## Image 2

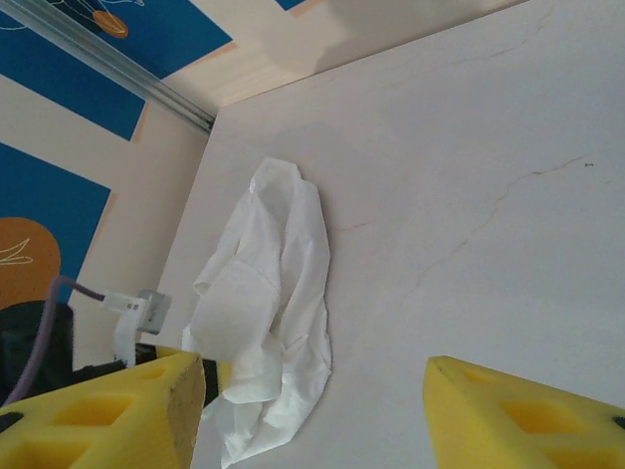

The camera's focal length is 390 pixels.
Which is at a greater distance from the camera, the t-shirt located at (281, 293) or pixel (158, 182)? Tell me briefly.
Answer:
Probably pixel (158, 182).
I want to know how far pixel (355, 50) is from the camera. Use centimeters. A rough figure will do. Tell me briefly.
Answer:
It's about 60 centimetres away.
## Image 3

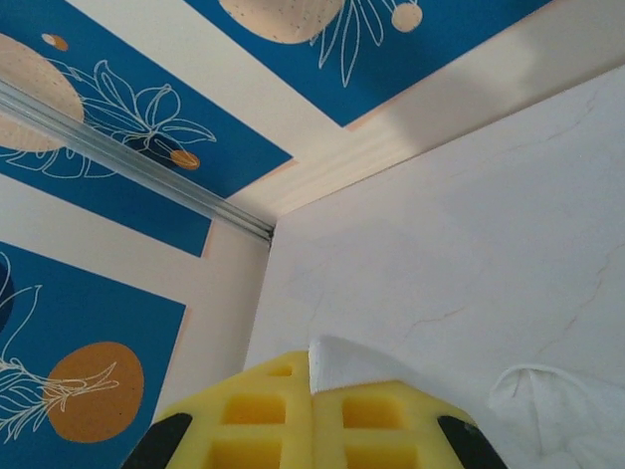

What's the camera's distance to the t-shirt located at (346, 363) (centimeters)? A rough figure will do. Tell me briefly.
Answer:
Around 8 centimetres.
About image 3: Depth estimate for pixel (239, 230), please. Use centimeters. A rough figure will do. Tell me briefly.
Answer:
94 centimetres or so.
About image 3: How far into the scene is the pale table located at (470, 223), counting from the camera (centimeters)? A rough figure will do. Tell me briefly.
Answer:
Around 53 centimetres.
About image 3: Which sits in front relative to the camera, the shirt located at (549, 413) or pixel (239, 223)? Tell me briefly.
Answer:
The closer one is the shirt located at (549, 413).
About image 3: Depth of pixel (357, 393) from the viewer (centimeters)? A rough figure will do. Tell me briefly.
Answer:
Approximately 7 centimetres.
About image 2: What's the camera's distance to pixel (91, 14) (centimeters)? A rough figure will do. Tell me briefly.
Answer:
Its depth is about 66 centimetres.
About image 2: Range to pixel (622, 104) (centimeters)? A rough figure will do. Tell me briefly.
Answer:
35 centimetres or so.
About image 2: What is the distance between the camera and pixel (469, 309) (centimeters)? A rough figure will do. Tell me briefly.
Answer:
38 centimetres or so.
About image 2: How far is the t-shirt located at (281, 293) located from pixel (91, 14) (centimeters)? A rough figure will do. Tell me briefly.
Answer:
60 centimetres
